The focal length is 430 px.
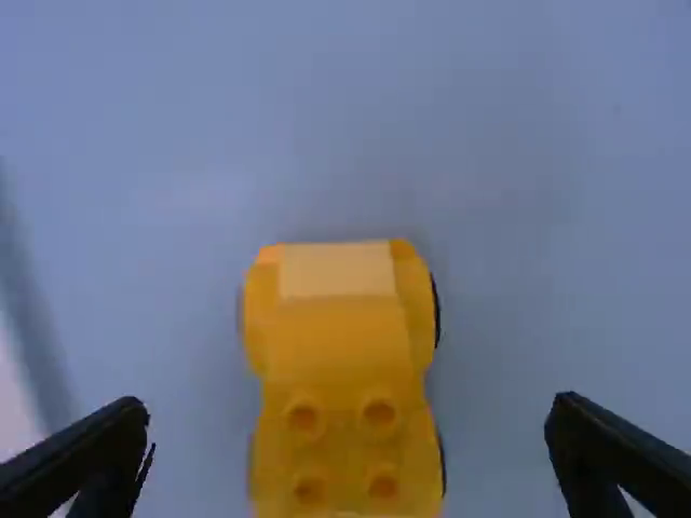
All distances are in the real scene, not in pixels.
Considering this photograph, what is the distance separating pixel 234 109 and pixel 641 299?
171 mm

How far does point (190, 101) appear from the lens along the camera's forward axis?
0.515 feet

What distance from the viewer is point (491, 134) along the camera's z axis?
0.160 meters

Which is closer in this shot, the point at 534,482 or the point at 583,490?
the point at 583,490

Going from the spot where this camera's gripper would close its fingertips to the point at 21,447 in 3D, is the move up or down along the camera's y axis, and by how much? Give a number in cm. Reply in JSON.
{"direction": "down", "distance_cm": 3.3}

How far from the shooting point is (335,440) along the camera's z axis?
0.340 ft

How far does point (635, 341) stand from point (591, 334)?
1.8 cm

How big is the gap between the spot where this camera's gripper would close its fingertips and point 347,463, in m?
0.017

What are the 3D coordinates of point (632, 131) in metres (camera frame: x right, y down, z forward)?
(0.106, -0.050, 0.156)

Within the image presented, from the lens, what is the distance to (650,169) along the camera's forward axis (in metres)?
0.157

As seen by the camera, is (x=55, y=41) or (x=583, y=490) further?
(x=55, y=41)

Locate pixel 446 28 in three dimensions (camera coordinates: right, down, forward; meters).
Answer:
(0.038, -0.089, 0.159)

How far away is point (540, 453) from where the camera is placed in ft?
0.516

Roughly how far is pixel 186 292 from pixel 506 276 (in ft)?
0.391

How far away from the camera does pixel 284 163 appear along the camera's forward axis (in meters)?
0.157

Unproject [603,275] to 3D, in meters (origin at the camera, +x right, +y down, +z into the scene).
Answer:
(0.098, 0.004, 0.160)

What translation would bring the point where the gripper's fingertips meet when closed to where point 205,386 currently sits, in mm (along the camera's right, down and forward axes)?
(-52, 10, 58)

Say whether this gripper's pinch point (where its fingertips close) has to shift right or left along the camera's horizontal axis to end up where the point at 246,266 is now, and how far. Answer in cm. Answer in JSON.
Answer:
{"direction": "left", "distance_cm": 3.7}

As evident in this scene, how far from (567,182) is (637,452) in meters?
0.115

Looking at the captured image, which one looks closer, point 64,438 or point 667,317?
point 64,438

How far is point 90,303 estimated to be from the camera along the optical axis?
0.152 metres

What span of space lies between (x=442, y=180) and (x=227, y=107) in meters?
0.085

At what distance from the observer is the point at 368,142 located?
0.158 metres

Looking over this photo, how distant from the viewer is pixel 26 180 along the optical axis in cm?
15.1

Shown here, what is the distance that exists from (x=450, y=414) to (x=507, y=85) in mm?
126
